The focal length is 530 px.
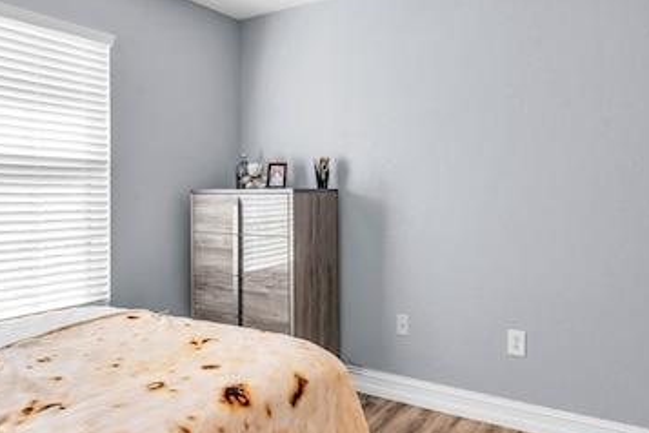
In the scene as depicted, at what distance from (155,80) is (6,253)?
132 cm

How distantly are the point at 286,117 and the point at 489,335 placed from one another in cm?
188

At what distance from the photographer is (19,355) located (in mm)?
1678

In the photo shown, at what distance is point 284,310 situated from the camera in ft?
10.2

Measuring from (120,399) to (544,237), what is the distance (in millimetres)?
2203

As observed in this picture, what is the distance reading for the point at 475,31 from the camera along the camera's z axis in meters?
2.91

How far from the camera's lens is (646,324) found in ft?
8.37

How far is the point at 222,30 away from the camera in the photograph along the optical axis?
3.69m

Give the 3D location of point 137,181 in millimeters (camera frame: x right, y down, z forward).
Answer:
(-1127, -217, 3162)

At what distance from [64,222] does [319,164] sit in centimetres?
152

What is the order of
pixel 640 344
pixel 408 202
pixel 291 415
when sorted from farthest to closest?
pixel 408 202 > pixel 640 344 > pixel 291 415

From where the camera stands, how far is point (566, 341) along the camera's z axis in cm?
274

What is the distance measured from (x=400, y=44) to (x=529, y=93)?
2.66 feet

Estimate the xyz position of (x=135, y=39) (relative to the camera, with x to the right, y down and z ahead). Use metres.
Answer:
(-1.13, -1.06, 3.11)

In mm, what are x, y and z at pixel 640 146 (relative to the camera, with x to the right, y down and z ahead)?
(1470, -331, 2522)

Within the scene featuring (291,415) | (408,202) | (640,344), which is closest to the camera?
(291,415)

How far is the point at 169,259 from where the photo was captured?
338 centimetres

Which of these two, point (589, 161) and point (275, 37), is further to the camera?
point (275, 37)

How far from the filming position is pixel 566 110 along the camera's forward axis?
269 centimetres

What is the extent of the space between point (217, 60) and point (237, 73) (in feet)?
0.69

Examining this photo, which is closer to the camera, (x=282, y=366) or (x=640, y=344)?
(x=282, y=366)

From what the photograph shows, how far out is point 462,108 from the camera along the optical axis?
297cm

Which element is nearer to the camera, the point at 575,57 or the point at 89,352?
the point at 89,352
